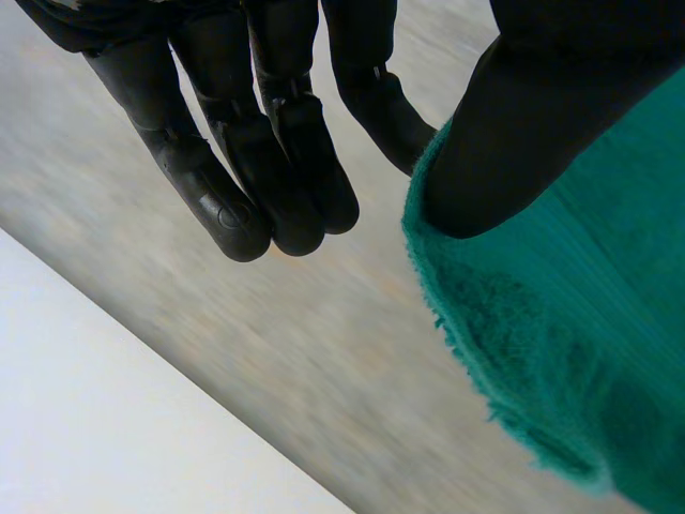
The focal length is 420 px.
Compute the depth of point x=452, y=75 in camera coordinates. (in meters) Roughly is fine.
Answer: 0.53 m
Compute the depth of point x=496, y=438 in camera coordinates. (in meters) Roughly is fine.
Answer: 0.51 m
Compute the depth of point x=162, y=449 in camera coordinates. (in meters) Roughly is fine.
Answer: 0.55 m
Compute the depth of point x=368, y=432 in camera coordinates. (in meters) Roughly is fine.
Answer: 0.54 m
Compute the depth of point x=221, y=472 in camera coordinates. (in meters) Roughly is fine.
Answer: 0.55 m
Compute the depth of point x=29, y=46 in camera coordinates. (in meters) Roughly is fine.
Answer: 0.66 m
